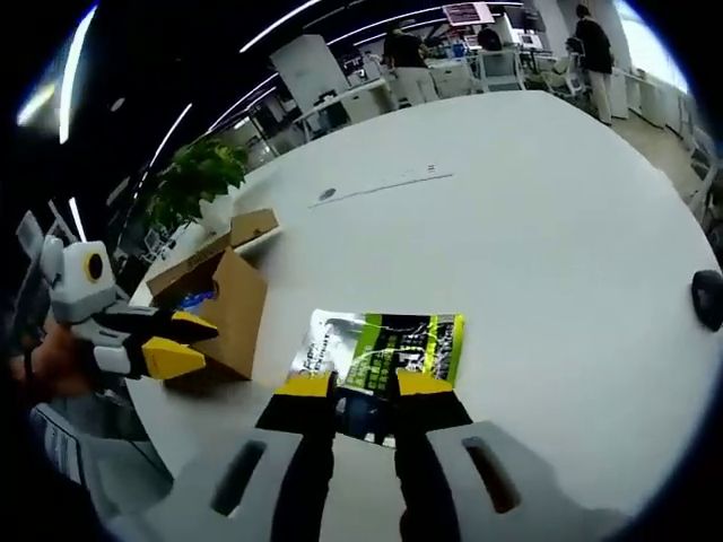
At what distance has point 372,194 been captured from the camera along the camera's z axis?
1.298 ft

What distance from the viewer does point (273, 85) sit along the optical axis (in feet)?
13.63

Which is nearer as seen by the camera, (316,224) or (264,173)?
(316,224)

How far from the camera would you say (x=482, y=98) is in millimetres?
570

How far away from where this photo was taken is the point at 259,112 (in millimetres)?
4596

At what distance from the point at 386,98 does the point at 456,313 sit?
3.49m

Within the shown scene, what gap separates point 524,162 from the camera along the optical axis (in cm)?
29.1

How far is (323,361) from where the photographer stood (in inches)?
8.70

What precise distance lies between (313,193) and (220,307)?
1.134 ft

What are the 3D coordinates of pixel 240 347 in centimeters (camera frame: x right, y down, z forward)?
(-14.8, 9.7, 24.8)

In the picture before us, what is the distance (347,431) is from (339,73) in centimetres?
588.6

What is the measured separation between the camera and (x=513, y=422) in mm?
119

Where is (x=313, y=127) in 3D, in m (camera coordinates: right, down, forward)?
(-0.968, -2.734, 4.020)

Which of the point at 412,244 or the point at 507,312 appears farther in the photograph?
the point at 412,244

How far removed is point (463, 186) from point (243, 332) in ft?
1.18

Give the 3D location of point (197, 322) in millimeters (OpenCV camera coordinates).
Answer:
(-145, 49, 168)

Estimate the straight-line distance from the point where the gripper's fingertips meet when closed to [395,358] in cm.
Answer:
7.2

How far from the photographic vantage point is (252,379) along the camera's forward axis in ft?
0.79

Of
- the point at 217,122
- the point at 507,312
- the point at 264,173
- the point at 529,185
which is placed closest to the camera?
the point at 507,312

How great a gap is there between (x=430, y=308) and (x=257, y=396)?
0.21m

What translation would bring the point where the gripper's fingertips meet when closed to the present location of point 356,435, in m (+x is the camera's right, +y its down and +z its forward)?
(-0.017, 0.083, 0.033)

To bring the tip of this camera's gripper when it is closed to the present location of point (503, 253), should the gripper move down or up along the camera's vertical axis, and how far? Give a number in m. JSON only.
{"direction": "up", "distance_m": 0.069}

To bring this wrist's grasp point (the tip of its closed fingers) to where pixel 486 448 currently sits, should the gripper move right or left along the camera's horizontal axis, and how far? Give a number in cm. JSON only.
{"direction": "right", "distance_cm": 2.2}

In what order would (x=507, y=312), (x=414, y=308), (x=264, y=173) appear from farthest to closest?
(x=264, y=173)
(x=414, y=308)
(x=507, y=312)

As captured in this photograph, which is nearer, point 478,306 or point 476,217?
point 478,306

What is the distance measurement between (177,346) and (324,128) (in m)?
4.81

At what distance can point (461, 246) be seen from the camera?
0.24 m
